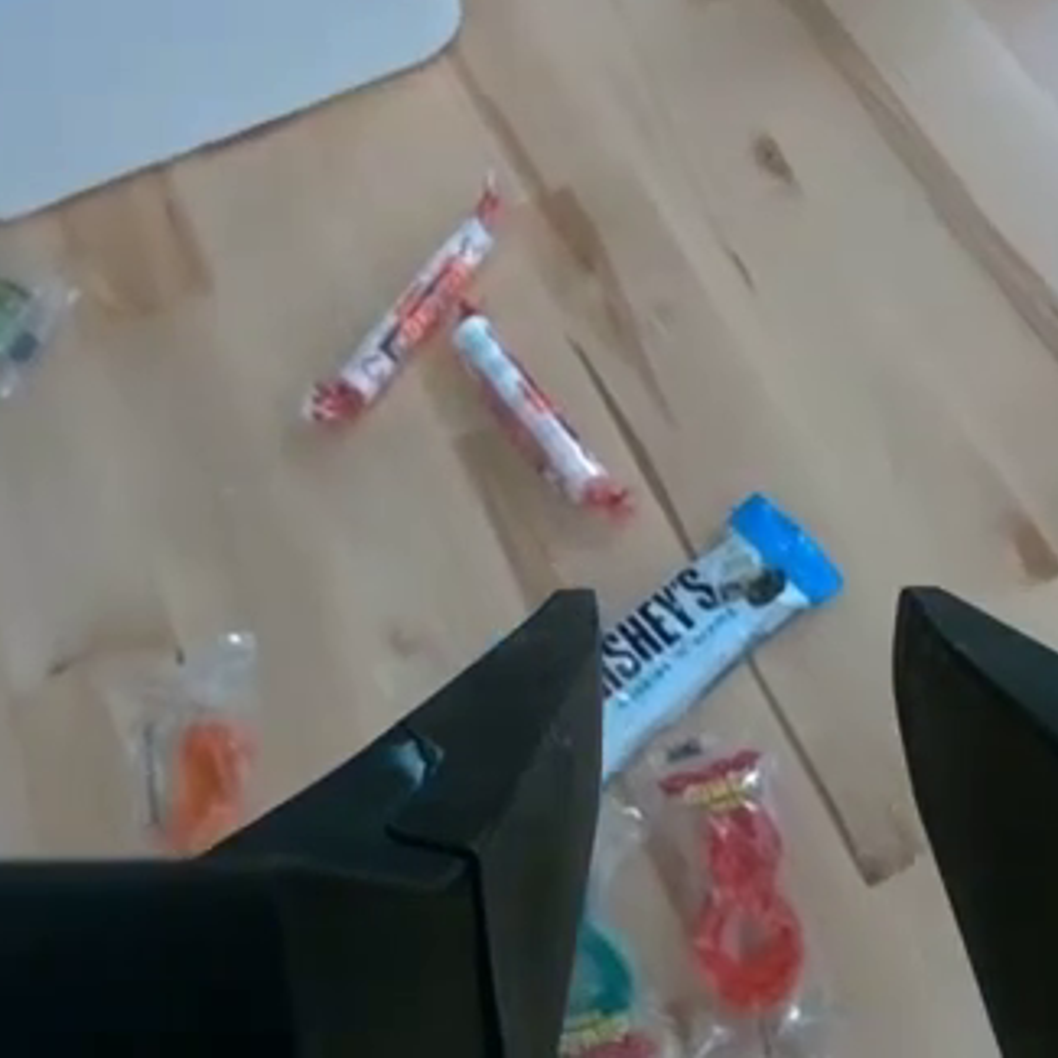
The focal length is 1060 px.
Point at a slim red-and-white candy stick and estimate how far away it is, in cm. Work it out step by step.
Position in the image: (343, 392)
Endpoints: (320, 421), (496, 216)
Size in the image = sqrt((496 - 320)^2 + (421 - 216)^2) = 270 px
Physical size ≈ 8.2 cm
Distance from the camera = focal length * physical size / size in the image = 1060 * 8.2 / 270 = 32.2 cm
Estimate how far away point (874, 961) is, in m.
0.247
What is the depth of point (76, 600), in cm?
28.4
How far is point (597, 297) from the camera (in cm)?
31.6
